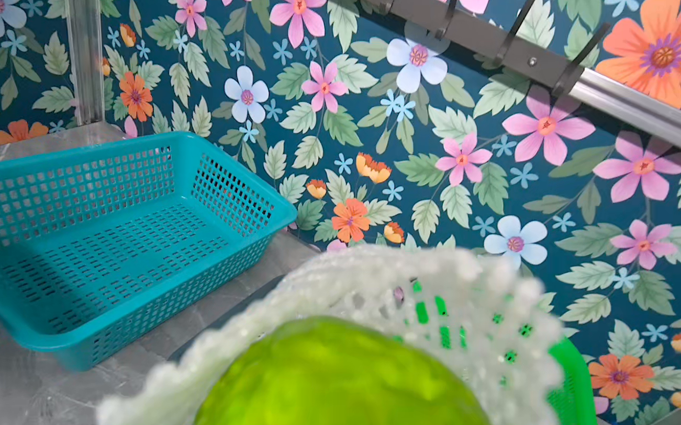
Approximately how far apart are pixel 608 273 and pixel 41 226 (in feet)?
2.60

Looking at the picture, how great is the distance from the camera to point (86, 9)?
66.9cm

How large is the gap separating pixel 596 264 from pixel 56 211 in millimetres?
763

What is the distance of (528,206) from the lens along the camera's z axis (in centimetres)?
52.2

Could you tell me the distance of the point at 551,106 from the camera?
1.540 feet

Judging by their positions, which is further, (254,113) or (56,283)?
(254,113)

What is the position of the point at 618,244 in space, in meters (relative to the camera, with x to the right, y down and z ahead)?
(0.381, 0.043, 0.493)

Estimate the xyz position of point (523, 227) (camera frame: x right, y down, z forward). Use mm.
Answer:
(272, 23, 534)

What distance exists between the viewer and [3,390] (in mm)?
324

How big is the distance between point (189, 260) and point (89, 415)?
238 mm

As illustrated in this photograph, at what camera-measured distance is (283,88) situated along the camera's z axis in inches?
23.69

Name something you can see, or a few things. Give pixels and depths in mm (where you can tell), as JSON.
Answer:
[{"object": "white net", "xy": [353, 269]}, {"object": "blue basket", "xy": [104, 242], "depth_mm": 507}]

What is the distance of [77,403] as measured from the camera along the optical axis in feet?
1.10

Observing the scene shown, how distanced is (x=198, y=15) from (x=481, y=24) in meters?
0.45

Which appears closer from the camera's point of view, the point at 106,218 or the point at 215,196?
the point at 106,218

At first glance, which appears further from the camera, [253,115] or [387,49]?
[253,115]

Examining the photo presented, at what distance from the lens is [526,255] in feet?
1.79

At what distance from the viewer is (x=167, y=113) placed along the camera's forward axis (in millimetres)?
709
